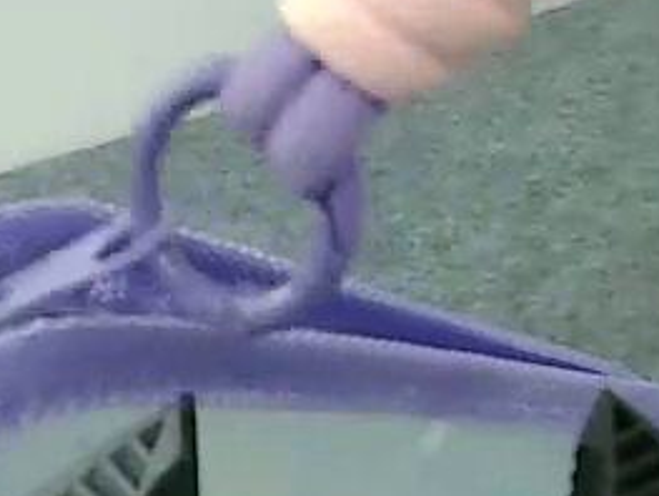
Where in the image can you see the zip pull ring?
[239, 214]

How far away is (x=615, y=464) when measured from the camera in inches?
4.51

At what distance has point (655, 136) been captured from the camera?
53.0 cm

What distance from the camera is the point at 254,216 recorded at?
0.496m

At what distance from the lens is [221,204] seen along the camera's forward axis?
0.505 meters

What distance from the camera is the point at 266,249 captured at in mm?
475

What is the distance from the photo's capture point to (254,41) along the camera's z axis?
22.52 inches

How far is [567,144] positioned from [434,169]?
64 mm

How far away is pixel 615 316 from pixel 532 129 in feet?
0.467

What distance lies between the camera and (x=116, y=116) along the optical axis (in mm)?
557

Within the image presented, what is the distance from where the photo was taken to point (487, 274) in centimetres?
45.3

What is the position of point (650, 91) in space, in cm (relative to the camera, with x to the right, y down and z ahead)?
(15.8, -7.7, 56.5)

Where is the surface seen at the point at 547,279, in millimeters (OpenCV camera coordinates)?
(86, 12, 448)
